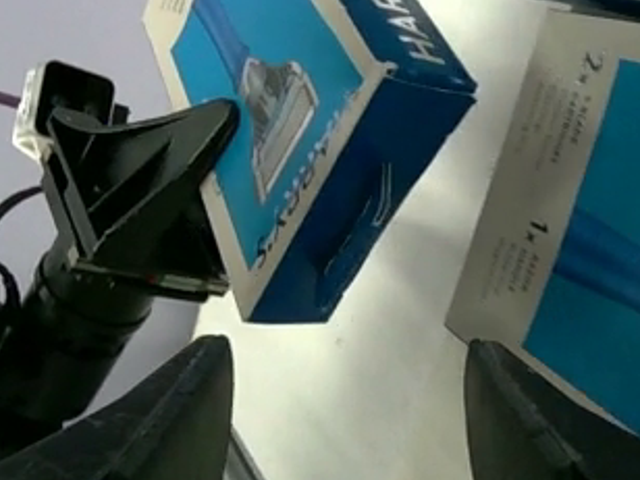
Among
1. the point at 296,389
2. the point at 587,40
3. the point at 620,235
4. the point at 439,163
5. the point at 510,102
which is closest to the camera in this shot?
the point at 620,235

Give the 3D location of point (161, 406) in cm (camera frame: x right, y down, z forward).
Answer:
(-2.0, 2.2, 10.7)

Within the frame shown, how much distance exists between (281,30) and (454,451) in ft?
0.568

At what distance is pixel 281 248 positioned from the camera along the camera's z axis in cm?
28.0

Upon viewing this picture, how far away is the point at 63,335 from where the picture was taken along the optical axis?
15.91 inches

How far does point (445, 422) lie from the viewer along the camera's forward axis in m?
0.328

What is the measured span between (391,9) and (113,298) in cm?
20.8

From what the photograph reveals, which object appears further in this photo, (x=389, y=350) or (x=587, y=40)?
(x=389, y=350)

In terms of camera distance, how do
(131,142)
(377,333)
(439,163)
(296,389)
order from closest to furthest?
(131,142) < (439,163) < (377,333) < (296,389)

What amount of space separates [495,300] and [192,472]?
6.32 inches

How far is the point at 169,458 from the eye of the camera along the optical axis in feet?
0.340

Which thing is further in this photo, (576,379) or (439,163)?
(439,163)

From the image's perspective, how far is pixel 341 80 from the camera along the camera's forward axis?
255mm

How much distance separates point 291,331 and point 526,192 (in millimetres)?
390

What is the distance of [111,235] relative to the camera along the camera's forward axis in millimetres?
342

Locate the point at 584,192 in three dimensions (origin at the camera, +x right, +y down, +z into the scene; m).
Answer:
(0.075, -0.014, 0.230)

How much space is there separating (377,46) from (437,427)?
0.164m

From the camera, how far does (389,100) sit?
24.1 centimetres

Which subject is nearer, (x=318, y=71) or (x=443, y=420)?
(x=318, y=71)

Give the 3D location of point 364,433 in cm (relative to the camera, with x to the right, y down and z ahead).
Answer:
(2.8, 11.9, 50.6)

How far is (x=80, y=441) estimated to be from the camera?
3.74 inches

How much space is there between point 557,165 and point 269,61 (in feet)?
0.377

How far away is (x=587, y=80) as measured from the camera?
0.234 m
